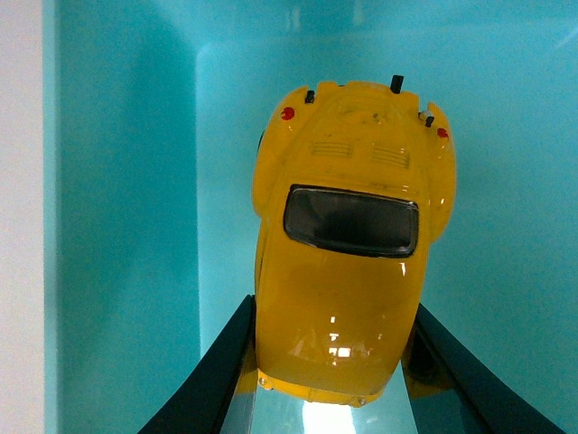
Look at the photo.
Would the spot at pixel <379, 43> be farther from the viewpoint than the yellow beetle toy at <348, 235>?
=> yes
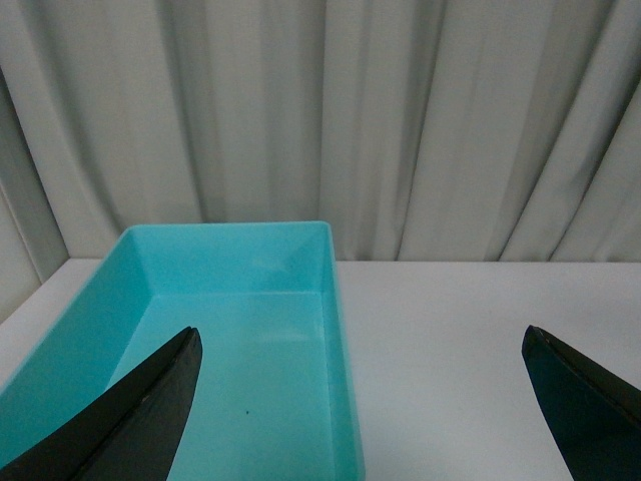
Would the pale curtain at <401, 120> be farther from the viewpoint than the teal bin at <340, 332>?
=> yes
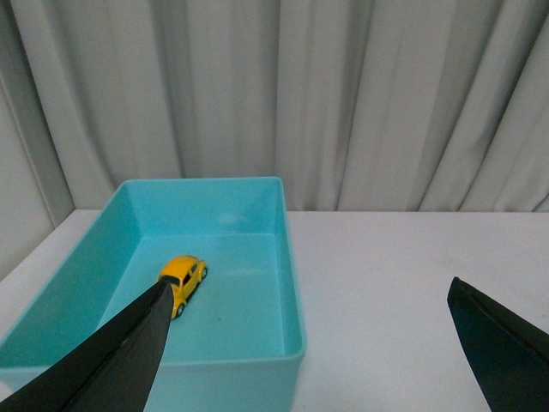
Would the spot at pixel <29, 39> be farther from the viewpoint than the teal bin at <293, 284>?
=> yes
